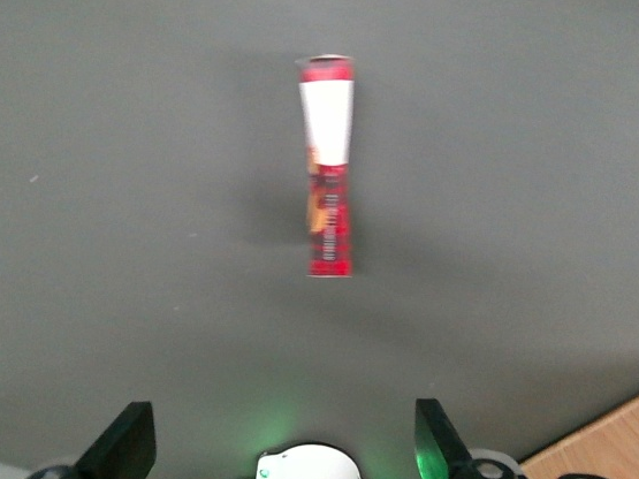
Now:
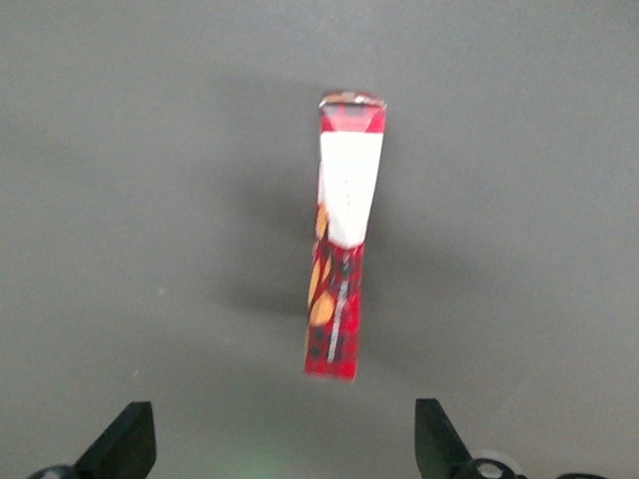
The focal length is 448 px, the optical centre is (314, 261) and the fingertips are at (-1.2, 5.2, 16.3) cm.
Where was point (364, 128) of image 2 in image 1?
[335, 76]
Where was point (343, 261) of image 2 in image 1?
[330, 177]
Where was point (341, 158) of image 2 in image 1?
[320, 100]
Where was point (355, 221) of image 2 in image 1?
[335, 146]
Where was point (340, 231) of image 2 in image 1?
[325, 155]
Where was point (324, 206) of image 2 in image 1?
[311, 145]
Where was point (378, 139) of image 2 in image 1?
[348, 84]
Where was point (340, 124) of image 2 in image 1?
[316, 76]
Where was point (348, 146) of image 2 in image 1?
[324, 91]
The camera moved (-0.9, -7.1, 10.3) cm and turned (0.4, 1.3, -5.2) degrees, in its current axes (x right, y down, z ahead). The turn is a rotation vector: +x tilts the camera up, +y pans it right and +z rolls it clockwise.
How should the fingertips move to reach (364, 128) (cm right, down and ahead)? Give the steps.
Same point in image 1: (335, 76)
Lens distortion: small
With the camera's turn undone = (335, 76) rotated by (-0.4, -1.3, 5.2) degrees = (341, 82)
Disparity in y = 82 - 128 = -46 px
Pixels from centre = 82 - 261 = -179 px
Depth = (focal length * move down - pixels from centre * move ahead) / disparity = (448 * (-7.1) - (-179) * 10.3) / (-46) = (-3180.8 - (-1843.7)) / (-46) = -1337.1 / (-46) = 29.1 cm
Right of the camera = (x - centre x) * depth / focal length = (364 - 314) * 29.1 / 448 = 3.2 cm
Down from the camera = (y - centre y) * depth / focal length = (128 - 261) * 29.1 / 448 = -8.6 cm
From the fingertips = (right, down, depth) - fingertips = (3.2, -8.6, 29.1) - (-1.2, 5.2, 16.3) = (4.4, -13.8, 12.8) cm
Between the fingers? no
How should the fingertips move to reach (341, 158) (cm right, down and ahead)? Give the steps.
Same point in image 1: (320, 100)
Lens distortion: small
With the camera's turn undone = (320, 100) rotated by (-0.4, -1.3, 5.2) degrees = (324, 104)
Disparity in y = 104 - 158 = -54 px
Pixels from centre = 104 - 261 = -157 px
Depth = (focal length * move down - pixels from centre * move ahead) / disparity = (448 * (-7.1) - (-157) * 10.3) / (-54) = (-3180.8 - (-1617.1)) / (-54) = -1563.7 / (-54) = 29.0 cm
Right of the camera = (x - centre x) * depth / focal length = (341 - 314) * 29.0 / 448 = 1.7 cm
Down from the camera = (y - centre y) * depth / focal length = (158 - 261) * 29.0 / 448 = -6.7 cm
From the fingertips = (right, down, depth) - fingertips = (1.7, -6.7, 29.0) - (-1.2, 5.2, 16.3) = (2.9, -11.9, 12.7) cm
Between the fingers? no
